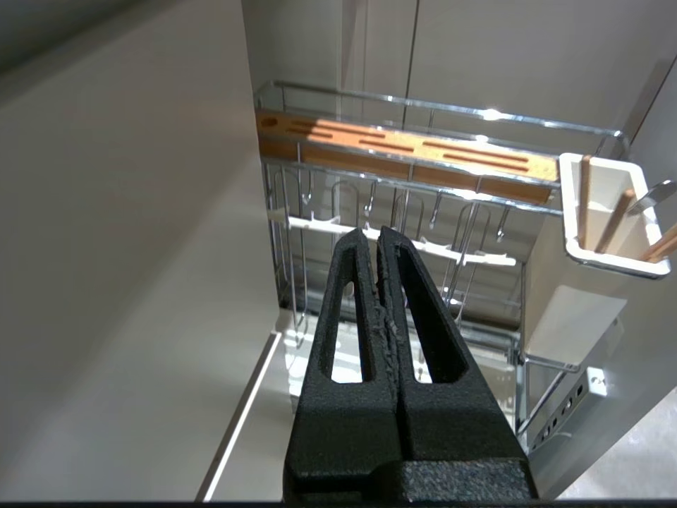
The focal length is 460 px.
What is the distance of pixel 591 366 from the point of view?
575 mm

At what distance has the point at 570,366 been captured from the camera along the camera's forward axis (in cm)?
51.6

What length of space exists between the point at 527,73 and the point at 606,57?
0.297 ft

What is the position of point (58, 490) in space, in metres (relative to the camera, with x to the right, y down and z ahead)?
(-0.141, 0.119, 0.225)

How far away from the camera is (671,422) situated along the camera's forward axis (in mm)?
878

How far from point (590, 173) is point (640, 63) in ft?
0.681

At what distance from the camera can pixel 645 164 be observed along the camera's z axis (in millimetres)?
551

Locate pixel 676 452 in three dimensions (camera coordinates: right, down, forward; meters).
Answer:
(0.626, 0.368, 0.842)

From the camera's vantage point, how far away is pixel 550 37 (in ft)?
1.860

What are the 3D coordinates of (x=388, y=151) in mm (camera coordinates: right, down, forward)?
(55, -115, 520)

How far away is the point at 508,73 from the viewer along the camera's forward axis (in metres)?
0.611

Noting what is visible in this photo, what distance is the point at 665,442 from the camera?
85.3 centimetres

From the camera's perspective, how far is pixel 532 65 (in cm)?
59.7

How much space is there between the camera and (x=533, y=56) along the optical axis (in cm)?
58.8
